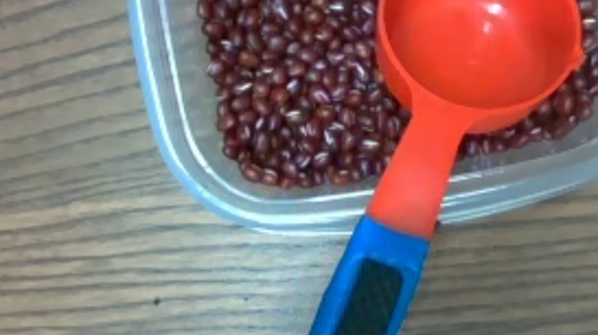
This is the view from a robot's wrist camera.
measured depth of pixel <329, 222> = 217 millimeters
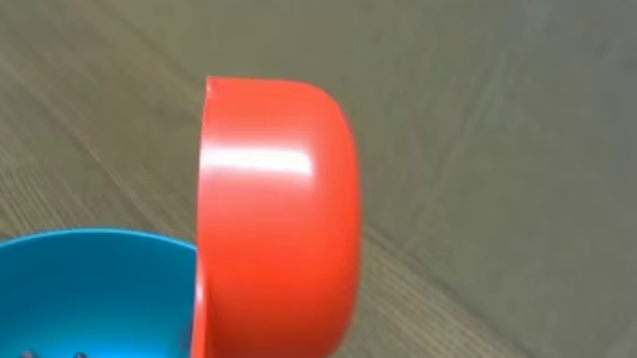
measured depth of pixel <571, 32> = 362 millimeters
